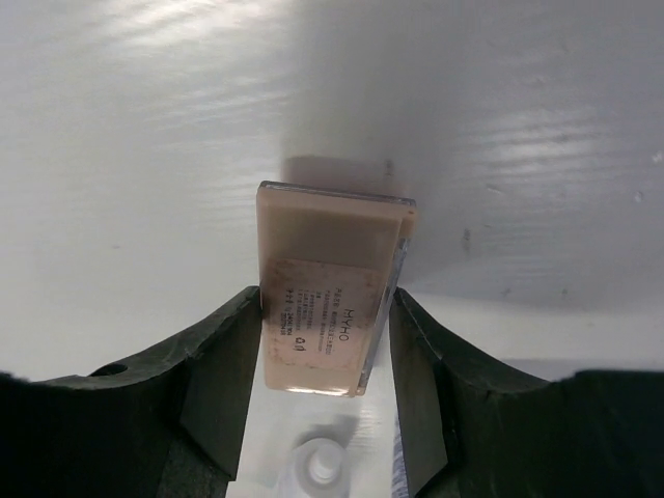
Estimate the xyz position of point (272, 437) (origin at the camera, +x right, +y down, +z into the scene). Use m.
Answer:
(-0.045, 0.125, 0.264)

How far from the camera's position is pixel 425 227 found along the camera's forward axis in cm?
13.5

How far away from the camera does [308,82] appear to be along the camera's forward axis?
10.9 cm

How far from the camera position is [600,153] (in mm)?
110

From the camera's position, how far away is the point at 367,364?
159 mm

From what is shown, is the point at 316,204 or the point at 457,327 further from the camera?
the point at 457,327

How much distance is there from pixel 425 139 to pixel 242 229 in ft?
0.236

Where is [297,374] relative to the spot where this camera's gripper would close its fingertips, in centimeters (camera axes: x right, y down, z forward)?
(-1.2, 3.2, 1.4)

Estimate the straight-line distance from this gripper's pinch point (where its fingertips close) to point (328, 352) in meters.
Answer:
0.022

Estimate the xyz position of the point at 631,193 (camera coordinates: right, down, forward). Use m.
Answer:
(0.084, -0.015, 0.116)

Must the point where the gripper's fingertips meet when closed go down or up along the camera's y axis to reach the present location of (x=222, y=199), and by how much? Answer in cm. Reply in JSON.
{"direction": "up", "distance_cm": 3.5}

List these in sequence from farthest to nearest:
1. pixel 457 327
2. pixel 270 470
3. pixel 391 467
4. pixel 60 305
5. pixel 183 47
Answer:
pixel 270 470, pixel 391 467, pixel 60 305, pixel 457 327, pixel 183 47

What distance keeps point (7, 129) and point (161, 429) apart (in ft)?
0.415

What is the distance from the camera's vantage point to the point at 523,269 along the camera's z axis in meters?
0.140

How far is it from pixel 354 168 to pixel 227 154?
0.040m

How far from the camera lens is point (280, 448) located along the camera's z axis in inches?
10.78

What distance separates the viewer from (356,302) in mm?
136

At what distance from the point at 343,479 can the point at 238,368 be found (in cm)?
15.5

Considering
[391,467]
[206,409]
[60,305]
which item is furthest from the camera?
[391,467]

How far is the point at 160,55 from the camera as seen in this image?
109 millimetres

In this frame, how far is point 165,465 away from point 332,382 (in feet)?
0.338

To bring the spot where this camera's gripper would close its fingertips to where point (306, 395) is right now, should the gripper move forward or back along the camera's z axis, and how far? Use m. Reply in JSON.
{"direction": "forward", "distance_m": 0.071}

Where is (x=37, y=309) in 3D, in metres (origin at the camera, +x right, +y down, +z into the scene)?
(-0.153, 0.032, 0.203)

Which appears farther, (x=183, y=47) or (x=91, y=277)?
(x=91, y=277)

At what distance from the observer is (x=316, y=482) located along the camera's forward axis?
8.70 inches

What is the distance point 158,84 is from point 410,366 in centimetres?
10.3

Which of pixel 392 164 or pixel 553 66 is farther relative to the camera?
pixel 392 164
